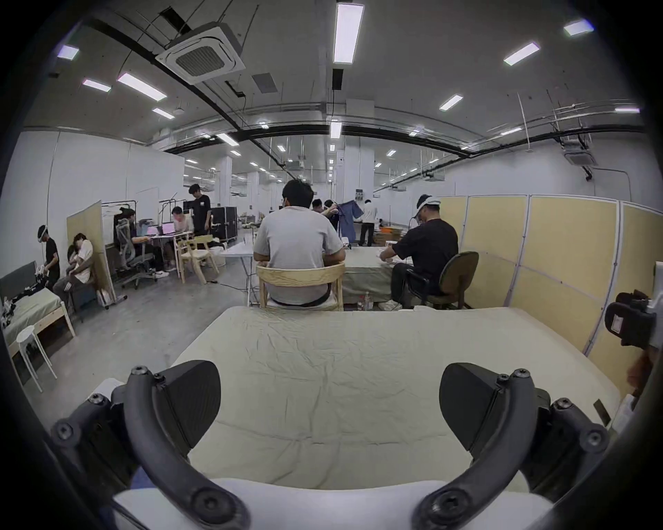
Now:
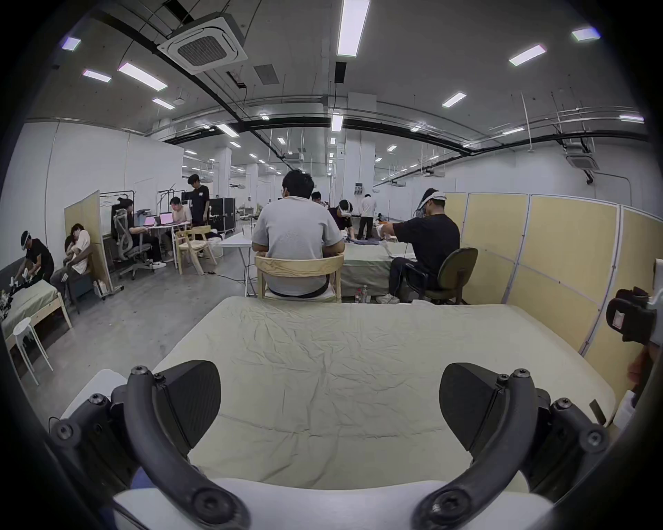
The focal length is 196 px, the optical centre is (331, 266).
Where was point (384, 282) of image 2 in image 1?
[386, 289]
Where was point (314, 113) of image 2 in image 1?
[313, 120]
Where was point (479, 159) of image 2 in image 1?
[478, 161]
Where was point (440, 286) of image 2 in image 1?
[441, 291]
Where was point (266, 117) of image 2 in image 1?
[266, 125]
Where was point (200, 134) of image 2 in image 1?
[200, 143]
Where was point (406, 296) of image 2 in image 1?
[408, 302]
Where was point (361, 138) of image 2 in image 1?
[360, 144]
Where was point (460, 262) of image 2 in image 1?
[461, 266]
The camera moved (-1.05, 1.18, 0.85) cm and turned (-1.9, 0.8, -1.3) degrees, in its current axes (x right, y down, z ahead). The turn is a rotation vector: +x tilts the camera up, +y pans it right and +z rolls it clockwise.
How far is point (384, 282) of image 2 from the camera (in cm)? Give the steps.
Same point in image 1: (386, 289)
Lens distortion: small
Without the rotation = (386, 289) rotated by (1.9, -0.8, 1.3) degrees = (382, 284)
Disparity in x = 382 - 384 = -2 px, too small to triangulate
Depth by eye ≈ 201.4 cm
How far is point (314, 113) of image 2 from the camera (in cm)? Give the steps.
Same point in image 1: (313, 120)
Lens distortion: too large to triangulate
Depth by eye ≈ 488.6 cm
